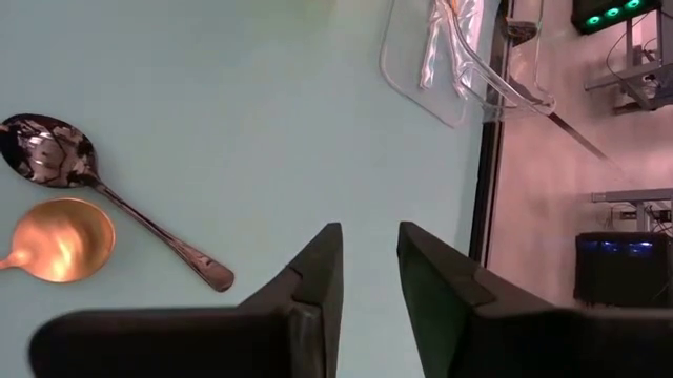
### How far is the spot at 575,315 from where the picture was taken? Tell me briefly.
3.8 centimeters or so.

### Which is nearer in depth, the spot at 47,343 or the spot at 485,85? Tell me briefly.
The spot at 47,343.

### farther from camera: the spot at 534,107 or the spot at 599,316? Answer in a sentence.
It would be the spot at 534,107.

### i need the depth for the spot at 484,66
Tell me briefly.
About 29.0 centimeters from the camera.

### Need depth of the spot at 257,72 from the camera. Tell me briefly.
Close to 28.8 centimeters.

